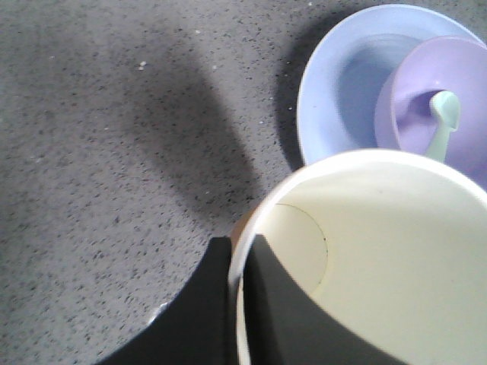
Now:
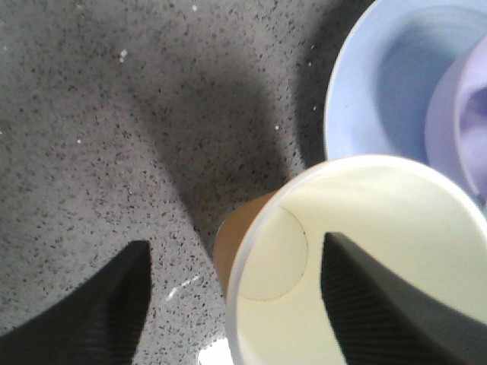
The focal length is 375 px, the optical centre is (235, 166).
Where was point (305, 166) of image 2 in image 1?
[284, 153]
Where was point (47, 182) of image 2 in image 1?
[81, 159]
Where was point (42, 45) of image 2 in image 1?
[81, 55]
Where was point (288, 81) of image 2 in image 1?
[270, 87]
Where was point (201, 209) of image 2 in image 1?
[201, 183]
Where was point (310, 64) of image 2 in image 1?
[286, 75]
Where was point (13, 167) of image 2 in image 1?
[55, 146]
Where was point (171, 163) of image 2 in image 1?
[178, 147]
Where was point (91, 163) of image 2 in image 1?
[116, 145]
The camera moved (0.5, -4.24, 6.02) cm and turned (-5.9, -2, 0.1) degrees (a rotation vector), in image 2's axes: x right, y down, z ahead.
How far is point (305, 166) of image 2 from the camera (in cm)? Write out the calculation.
Match in image 1: (284, 153)
Lens distortion: small
With the camera's turn undone = (284, 153) rotated by (5.9, 2, -0.1) degrees = (298, 114)
Parallax in y = 114 - 166 = -52 px
Pixels from centre = 114 - 166 = -52 px
Depth = (focal length · move down - pixels from centre · move ahead) / parallax = (375 · (-4.24) - (-52) · 6.02) / (-52) = (-1590 - (-313.04)) / (-52) = -1276.96 / (-52) = 24.6 cm
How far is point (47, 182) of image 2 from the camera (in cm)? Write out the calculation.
Match in image 1: (81, 159)
Lens distortion: small
With the camera's turn undone = (81, 159) rotated by (5.9, 2, -0.1) degrees = (95, 121)
Parallax in y = 121 - 182 = -61 px
Pixels from centre = 121 - 166 = -45 px
Depth = (focal length · move down - pixels from centre · move ahead) / parallax = (375 · (-4.24) - (-45) · 6.02) / (-61) = (-1590 - (-270.9)) / (-61) = -1319.1 / (-61) = 21.6 cm
